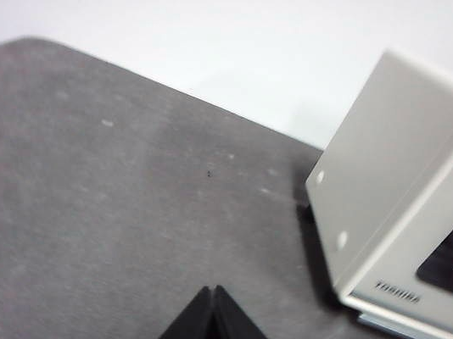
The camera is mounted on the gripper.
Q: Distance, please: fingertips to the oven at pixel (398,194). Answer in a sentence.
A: Right now, the oven at pixel (398,194) is 8.7 in from the gripper tips.
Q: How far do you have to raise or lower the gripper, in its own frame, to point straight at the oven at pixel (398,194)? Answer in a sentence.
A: For the arm to point straight at the oven at pixel (398,194), its up/down shift in the end effector's frame is 1.0 in down.
